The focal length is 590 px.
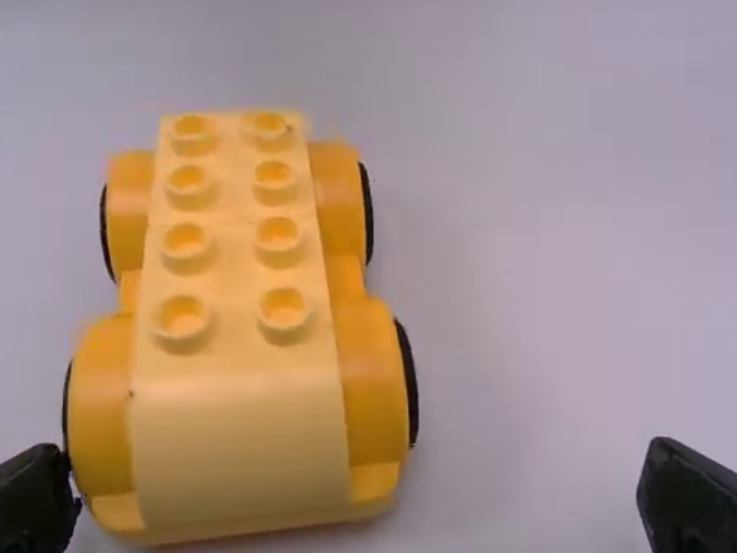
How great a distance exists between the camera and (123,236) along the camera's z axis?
4.60 inches

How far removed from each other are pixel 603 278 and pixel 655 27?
0.15 metres

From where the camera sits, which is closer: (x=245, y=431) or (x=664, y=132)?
(x=245, y=431)

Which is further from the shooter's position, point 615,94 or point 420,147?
point 615,94

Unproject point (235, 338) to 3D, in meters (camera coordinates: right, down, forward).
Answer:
(-0.021, 0.010, 0.092)

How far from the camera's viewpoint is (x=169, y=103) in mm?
196

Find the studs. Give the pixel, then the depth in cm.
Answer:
[283, 311], 9.6 cm

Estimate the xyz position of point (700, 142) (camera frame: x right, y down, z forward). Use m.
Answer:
(0.113, -0.046, 0.200)

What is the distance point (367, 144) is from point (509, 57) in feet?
0.26

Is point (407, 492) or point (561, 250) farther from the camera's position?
point (561, 250)

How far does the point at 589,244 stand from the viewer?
0.17 m

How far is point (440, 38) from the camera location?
0.23 m

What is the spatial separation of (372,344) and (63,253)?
0.10 metres

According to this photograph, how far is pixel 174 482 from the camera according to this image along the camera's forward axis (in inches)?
3.33

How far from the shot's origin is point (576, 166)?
0.19 metres

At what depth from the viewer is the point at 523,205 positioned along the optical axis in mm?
175

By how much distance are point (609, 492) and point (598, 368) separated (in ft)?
0.10

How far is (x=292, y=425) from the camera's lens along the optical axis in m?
0.09
